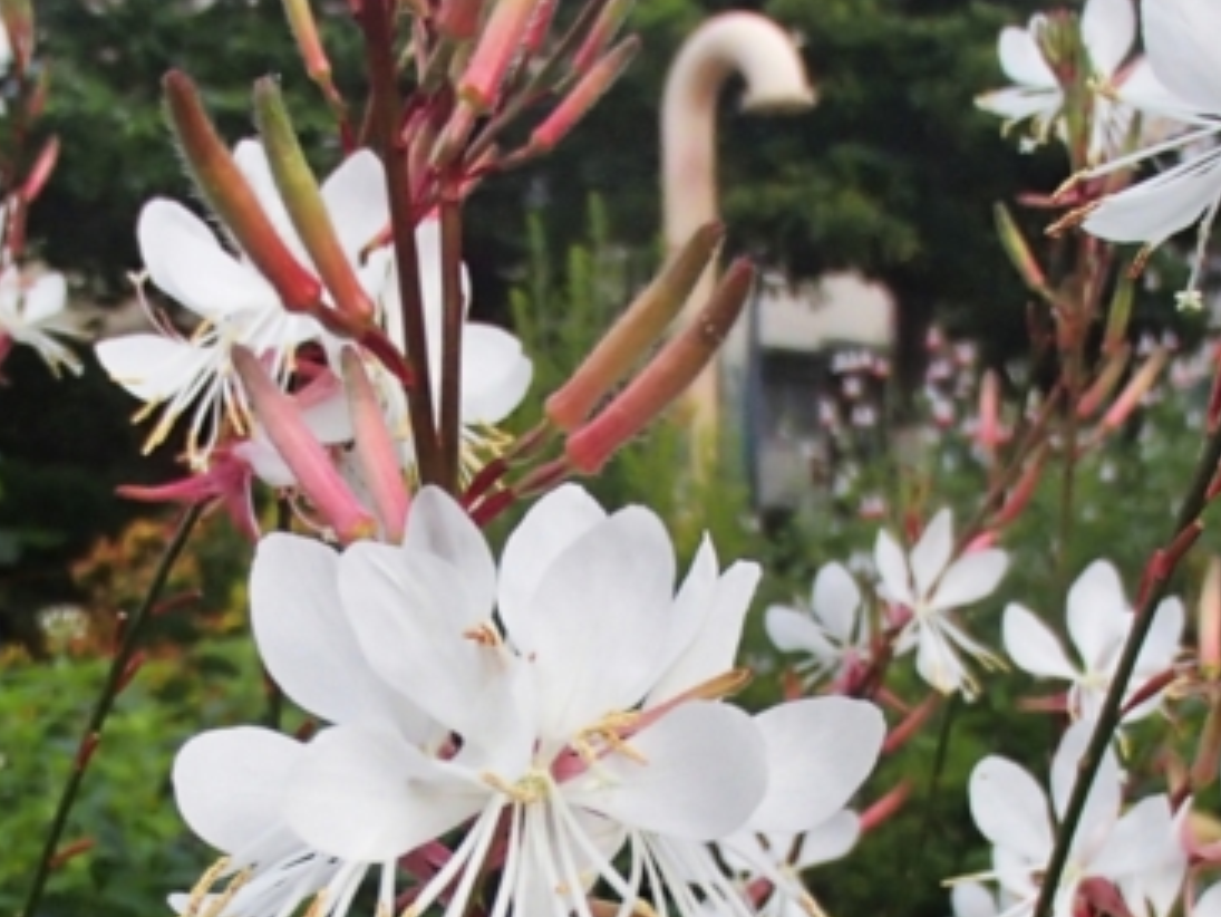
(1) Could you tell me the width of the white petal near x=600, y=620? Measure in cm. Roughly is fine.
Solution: Approx. 1 cm
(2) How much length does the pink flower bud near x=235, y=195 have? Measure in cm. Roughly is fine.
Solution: Approx. 2 cm
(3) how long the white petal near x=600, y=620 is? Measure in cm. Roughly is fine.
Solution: Approx. 2 cm
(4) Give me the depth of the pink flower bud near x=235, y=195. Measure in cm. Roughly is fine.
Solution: Approx. 21 cm
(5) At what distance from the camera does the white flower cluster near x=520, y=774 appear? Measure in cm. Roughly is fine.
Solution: Approx. 22 cm
